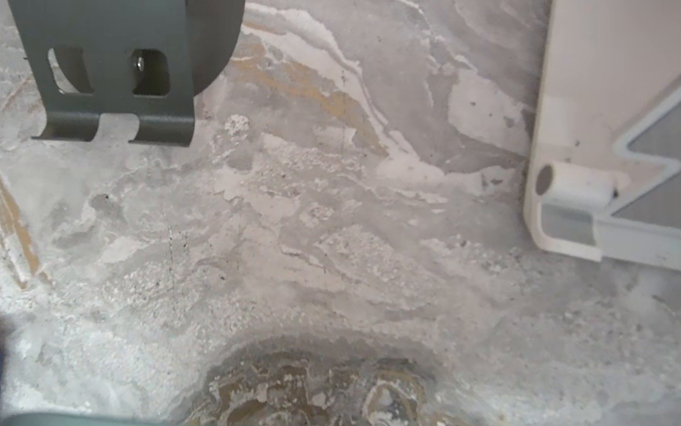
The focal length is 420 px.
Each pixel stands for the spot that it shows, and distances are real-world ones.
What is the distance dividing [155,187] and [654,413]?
178mm

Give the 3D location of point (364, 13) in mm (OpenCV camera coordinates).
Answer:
(7, -70, 167)

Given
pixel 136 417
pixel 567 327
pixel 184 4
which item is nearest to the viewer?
pixel 184 4

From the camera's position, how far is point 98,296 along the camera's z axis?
0.467 ft

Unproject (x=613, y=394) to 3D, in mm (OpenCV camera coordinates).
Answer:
(81, 54, 161)

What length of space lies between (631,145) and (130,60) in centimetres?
13.9

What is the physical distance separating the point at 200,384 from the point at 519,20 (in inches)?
6.59

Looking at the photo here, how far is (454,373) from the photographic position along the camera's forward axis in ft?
0.512

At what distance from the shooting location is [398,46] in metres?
0.167

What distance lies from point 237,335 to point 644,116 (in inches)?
4.86

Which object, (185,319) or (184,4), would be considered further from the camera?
(185,319)

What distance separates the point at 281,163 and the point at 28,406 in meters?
0.133

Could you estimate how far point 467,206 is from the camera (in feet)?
0.534

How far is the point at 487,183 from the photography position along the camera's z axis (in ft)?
0.540

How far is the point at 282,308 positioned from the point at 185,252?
4.1cm

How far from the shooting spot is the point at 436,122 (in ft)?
0.541

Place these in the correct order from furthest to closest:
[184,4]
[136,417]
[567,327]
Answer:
[567,327] > [136,417] > [184,4]

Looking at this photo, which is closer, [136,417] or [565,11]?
[136,417]

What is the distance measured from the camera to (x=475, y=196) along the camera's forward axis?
164 millimetres

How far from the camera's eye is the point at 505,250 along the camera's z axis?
0.534ft

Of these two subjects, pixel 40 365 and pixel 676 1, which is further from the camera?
pixel 676 1

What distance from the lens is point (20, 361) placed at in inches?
5.33

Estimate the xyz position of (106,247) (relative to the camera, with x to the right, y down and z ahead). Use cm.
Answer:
(-9.1, 1.3, 14.5)
